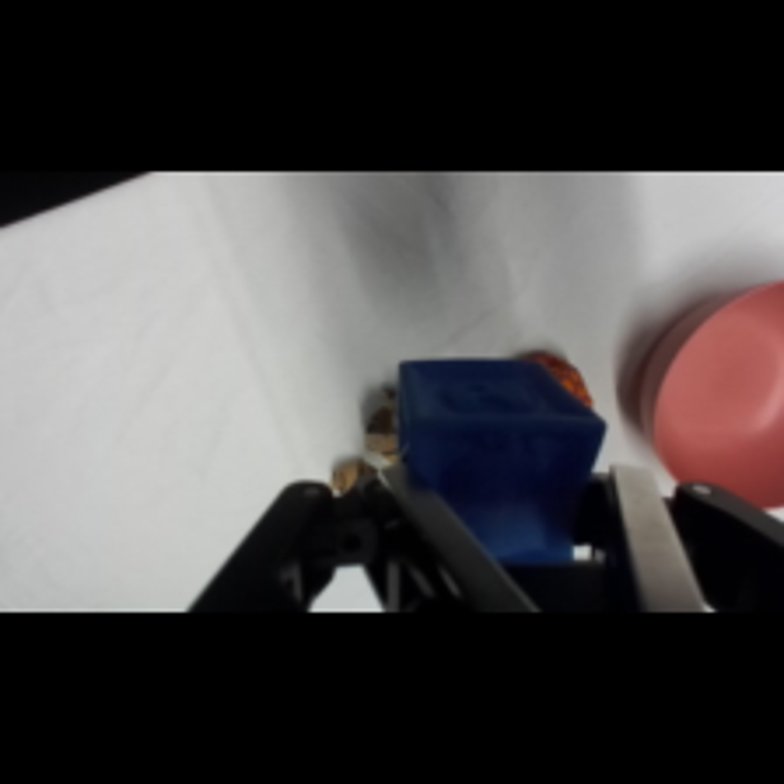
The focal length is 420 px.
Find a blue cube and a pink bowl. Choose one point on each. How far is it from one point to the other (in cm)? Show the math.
Blue cube: at (509, 446), depth: about 11.2 cm
Pink bowl: at (715, 386), depth: about 35.5 cm
Difference in the image plane: about 24.0 cm
Depth difference = 35.5 - 11.2 = 24.3 cm
Total distance = sqrt(difference in the image plane^2 + depth difference^2) = sqrt(24.0^2 + 24.3^2) = 34.2 cm
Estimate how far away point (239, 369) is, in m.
0.365
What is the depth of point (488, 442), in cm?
11.1
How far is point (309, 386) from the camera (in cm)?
36.8
